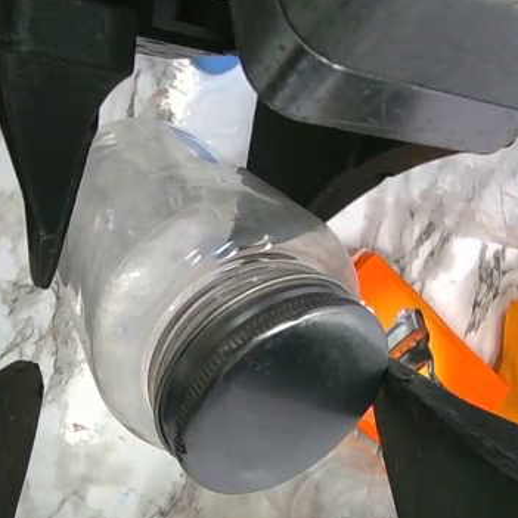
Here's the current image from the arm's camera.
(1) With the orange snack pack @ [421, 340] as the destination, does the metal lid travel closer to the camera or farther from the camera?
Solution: Farther.
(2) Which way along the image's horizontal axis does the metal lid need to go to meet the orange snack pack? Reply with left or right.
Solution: Right.
